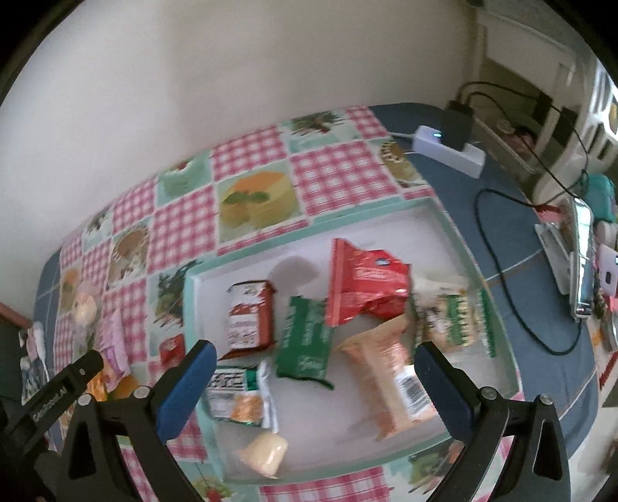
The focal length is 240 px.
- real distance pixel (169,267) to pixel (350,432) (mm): 296
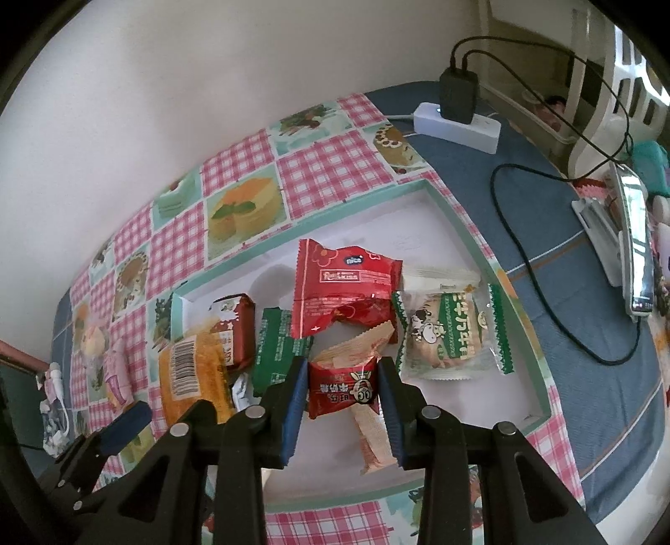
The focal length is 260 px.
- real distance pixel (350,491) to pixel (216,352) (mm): 156
